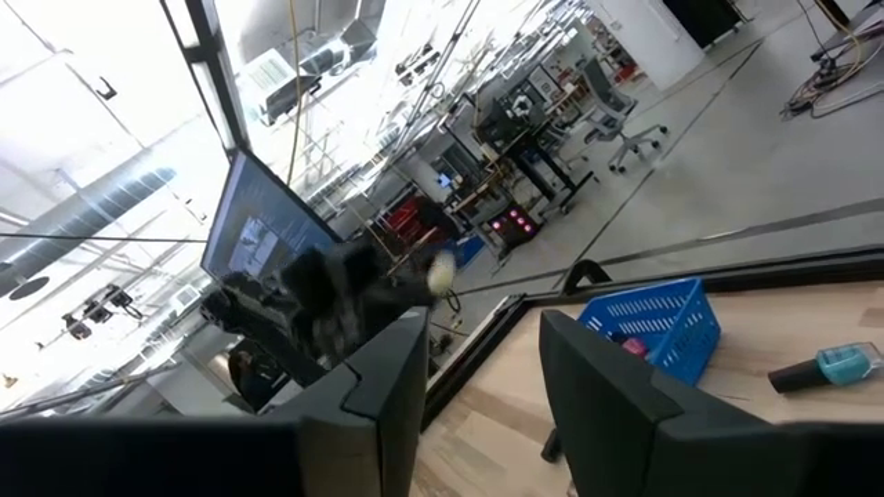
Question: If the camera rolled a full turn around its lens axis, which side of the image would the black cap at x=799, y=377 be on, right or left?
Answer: Right

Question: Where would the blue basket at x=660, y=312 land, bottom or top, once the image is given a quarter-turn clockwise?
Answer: Bottom

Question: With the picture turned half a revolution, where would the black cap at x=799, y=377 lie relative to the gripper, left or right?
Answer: Left

